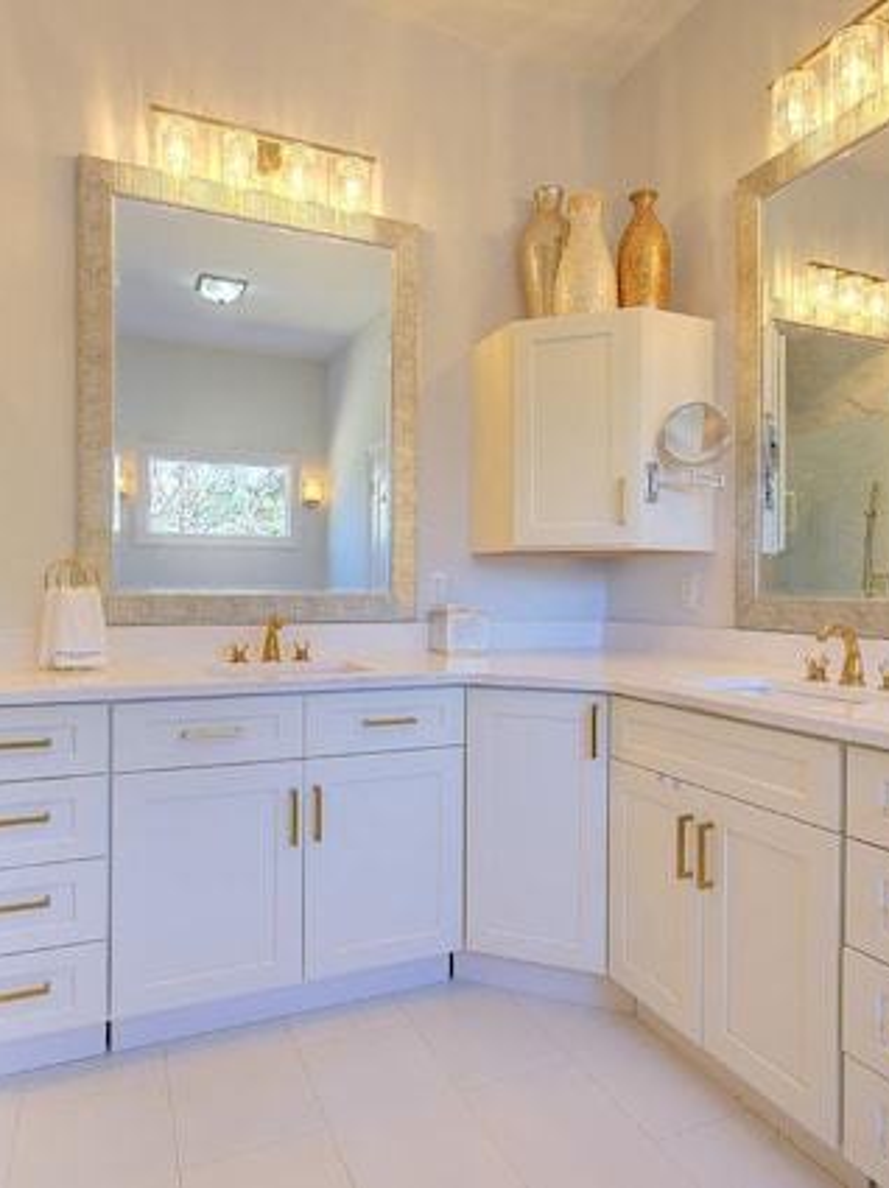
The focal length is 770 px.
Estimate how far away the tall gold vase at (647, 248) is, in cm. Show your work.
Endpoints: (644, 188), (643, 307)
Actual size ≈ 38.8 cm
Apparent size = √((644 − 643)² + (307 − 188)²) = 119 px
Distance from the camera = focal length × actual size / apparent size = 770 × 38.8 / 119 = 251.1 cm
